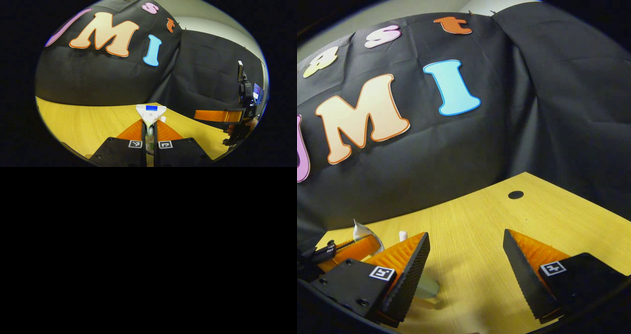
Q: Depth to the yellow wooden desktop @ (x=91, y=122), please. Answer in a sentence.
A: From where the picture was taken, the yellow wooden desktop @ (x=91, y=122) is about 24 centimeters away.
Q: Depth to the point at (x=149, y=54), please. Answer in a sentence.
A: From where the picture was taken, the point at (x=149, y=54) is about 54 centimeters away.
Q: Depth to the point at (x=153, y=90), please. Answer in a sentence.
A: From where the picture was taken, the point at (x=153, y=90) is about 68 centimeters away.
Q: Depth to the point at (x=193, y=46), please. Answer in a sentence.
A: From where the picture was taken, the point at (x=193, y=46) is about 66 centimeters away.
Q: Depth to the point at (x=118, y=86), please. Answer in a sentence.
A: From where the picture was taken, the point at (x=118, y=86) is about 45 centimeters away.
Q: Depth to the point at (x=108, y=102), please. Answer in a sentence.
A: From where the picture was taken, the point at (x=108, y=102) is about 44 centimeters away.
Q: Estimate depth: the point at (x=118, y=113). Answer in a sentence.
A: The camera is separated from the point at (x=118, y=113) by 40 centimeters.
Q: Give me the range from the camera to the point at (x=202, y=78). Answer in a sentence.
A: The camera is separated from the point at (x=202, y=78) by 61 centimeters.
